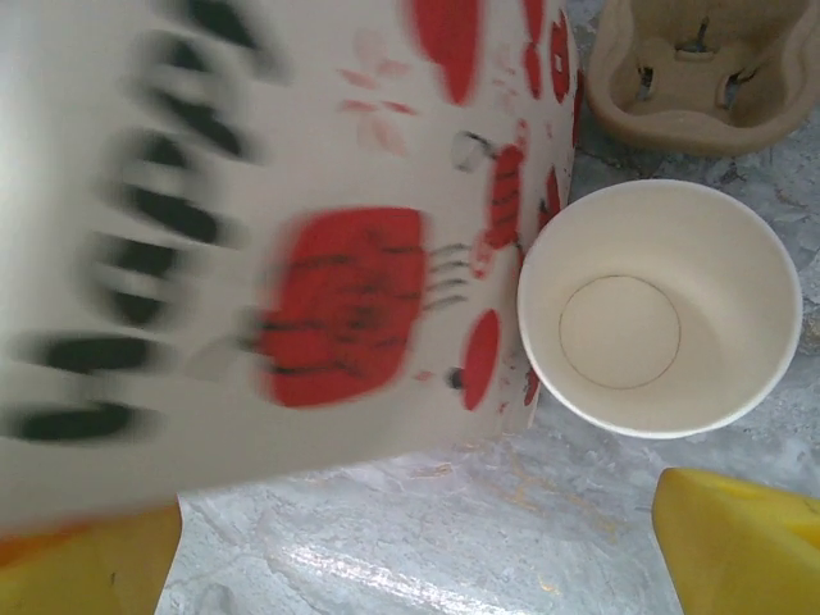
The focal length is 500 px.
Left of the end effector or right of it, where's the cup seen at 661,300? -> right
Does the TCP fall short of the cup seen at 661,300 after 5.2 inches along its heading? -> yep
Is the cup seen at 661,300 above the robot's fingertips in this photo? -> yep
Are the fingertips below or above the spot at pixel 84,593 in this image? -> above
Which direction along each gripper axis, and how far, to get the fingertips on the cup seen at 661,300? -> 5.1 inches right, 1.4 inches down, 6.6 inches forward
